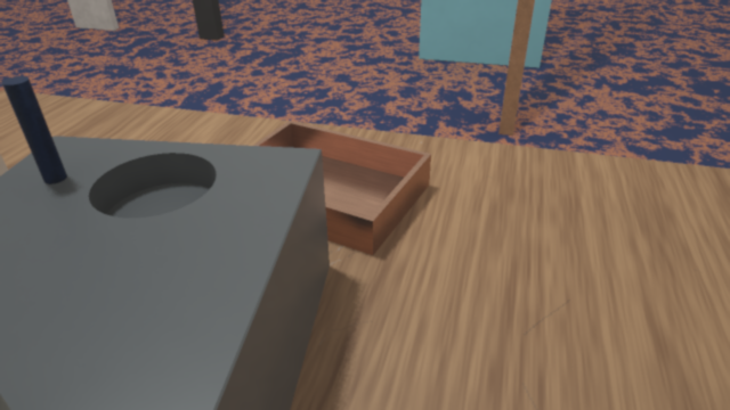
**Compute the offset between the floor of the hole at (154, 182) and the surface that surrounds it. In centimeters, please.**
1.3 cm.

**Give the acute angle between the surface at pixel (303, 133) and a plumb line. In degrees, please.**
0°.

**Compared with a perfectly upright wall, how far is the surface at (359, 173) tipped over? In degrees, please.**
90°.

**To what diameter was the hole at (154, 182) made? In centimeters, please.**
4.2 cm.

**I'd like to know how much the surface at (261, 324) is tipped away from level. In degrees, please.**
90°.

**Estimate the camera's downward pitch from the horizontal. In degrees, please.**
35°.

